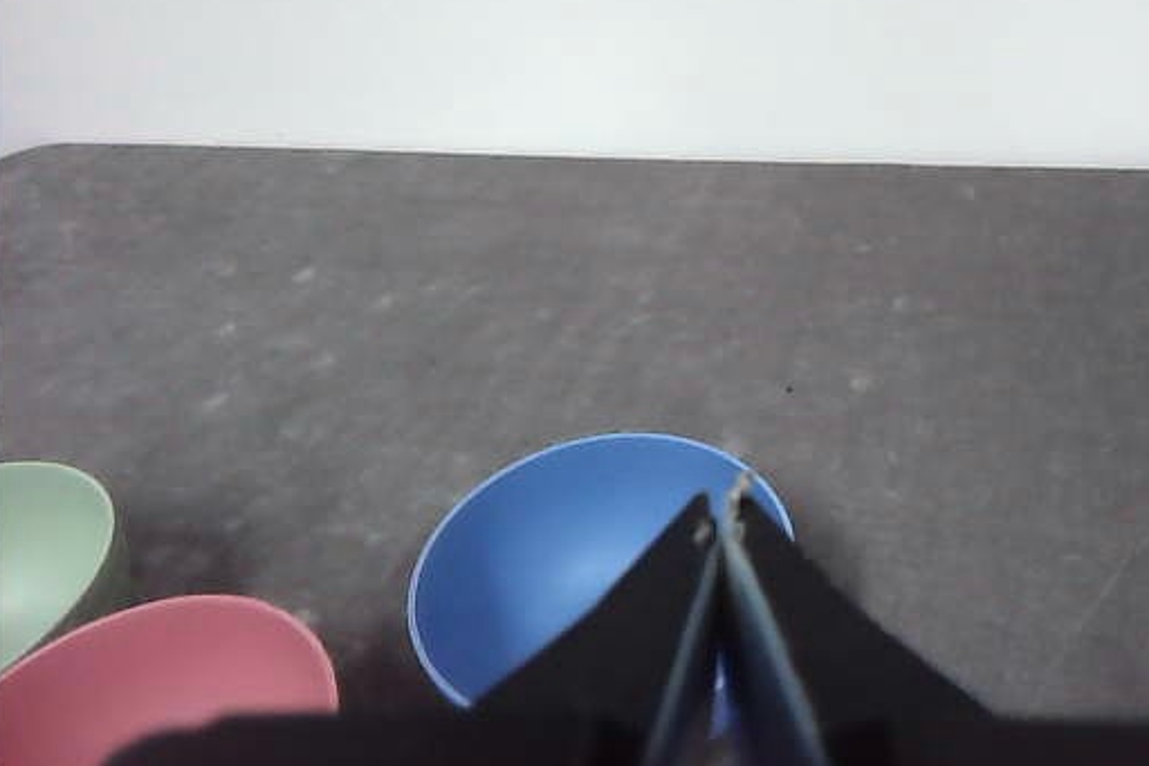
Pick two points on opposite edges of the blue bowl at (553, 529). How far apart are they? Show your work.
Physical span ≈ 13.3 cm
Edges: (414, 642), (676, 438)
Apparent span = √((676 - 414)² + (642 - 438)²) = 332 px
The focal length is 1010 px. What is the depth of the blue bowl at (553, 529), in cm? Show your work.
Distance from the camera = focal length × physical span / apparent span = 1010 × 13.3 / 332 = 40.5 cm
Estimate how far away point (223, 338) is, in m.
0.661
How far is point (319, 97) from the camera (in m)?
0.875
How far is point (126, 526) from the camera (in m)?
0.527
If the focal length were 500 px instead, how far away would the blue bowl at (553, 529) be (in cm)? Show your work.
Distance from the camera = focal length × physical span / apparent span = 500 × 13.3 / 332 = 20.0 cm
